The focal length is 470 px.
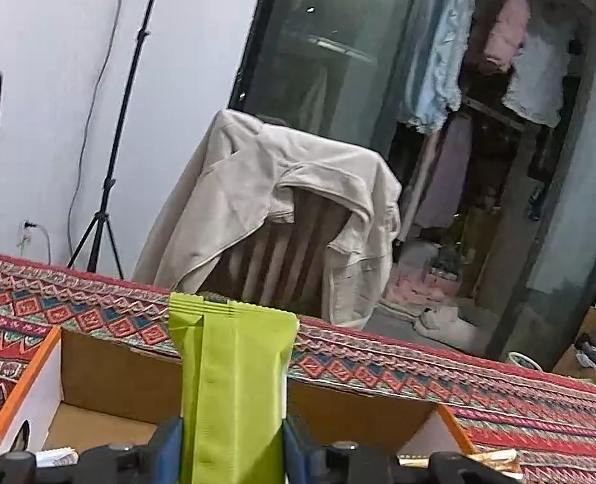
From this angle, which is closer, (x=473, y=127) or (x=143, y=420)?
(x=143, y=420)

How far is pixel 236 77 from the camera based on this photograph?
5.939ft

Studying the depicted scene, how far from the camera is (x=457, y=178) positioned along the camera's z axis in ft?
11.34

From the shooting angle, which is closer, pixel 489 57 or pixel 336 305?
pixel 336 305

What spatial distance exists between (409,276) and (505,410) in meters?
3.28

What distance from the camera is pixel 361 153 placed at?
46.21 inches

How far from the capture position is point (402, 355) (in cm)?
63.9

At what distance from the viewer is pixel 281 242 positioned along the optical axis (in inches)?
47.18

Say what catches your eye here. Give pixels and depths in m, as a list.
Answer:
- green bar [233,433]: 0.138 m

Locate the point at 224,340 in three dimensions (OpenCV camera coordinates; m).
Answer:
(-0.027, 0.037, 0.173)

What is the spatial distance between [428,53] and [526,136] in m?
1.77

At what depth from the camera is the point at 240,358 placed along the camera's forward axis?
0.546ft

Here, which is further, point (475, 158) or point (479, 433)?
point (475, 158)

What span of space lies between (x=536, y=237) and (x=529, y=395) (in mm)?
2009

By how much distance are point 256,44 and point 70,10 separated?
2.647 ft

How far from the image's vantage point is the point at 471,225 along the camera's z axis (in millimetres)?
3953

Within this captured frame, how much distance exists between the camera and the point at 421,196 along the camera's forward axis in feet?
10.81

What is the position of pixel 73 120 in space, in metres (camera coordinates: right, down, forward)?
(-0.743, -0.437, 1.449)
